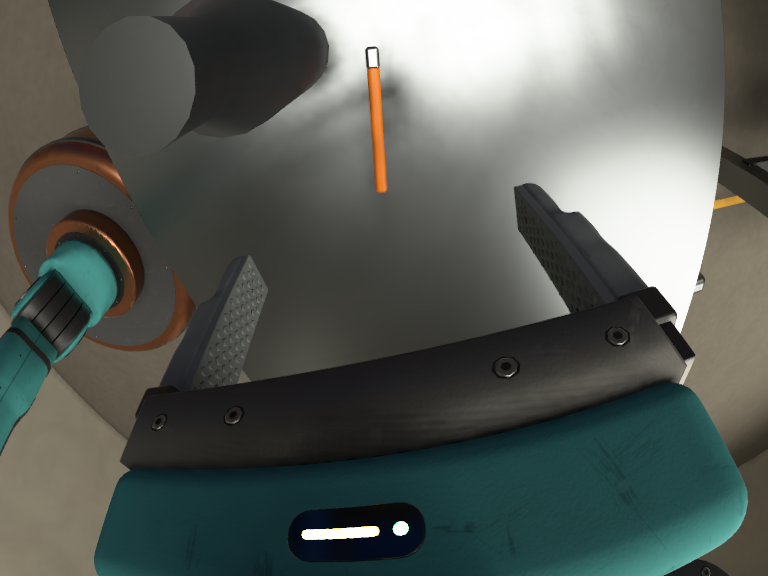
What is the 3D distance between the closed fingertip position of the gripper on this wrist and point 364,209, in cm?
31.0

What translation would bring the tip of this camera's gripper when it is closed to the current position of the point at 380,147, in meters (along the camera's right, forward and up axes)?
(-0.003, 0.241, 0.133)

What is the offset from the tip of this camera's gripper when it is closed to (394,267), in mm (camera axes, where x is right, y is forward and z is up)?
(15, 352, 8)

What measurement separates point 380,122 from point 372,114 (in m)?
0.01

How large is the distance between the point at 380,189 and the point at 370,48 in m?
0.16

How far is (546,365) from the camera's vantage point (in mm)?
56

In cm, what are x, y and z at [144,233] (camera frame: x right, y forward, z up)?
(-48.3, 65.1, 11.0)

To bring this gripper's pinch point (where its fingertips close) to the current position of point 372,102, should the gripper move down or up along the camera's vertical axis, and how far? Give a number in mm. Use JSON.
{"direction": "up", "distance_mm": 174}

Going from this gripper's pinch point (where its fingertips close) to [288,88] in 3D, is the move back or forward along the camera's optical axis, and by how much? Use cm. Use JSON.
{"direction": "forward", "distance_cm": 5.2}

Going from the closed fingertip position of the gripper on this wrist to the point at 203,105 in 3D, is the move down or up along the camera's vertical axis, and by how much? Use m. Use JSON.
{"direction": "up", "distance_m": 0.056}

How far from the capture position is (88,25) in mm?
276

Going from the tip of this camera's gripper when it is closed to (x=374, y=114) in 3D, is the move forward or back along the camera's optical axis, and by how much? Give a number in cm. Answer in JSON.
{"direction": "forward", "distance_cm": 21.9}

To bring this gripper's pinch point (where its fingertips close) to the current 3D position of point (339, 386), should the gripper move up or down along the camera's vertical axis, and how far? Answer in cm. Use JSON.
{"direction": "down", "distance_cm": 3.7}

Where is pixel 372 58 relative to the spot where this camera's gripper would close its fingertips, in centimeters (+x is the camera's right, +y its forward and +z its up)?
(-1.1, 18.1, 21.2)

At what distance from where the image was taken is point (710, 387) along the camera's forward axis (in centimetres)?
189.4

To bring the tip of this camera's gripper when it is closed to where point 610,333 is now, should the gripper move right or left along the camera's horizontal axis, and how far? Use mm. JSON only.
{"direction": "right", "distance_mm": 40}

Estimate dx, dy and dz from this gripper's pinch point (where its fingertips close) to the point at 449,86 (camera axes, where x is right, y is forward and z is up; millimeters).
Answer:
(71, 212, 197)

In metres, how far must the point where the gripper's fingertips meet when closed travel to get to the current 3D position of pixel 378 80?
0.28

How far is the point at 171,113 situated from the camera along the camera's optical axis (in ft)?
0.39
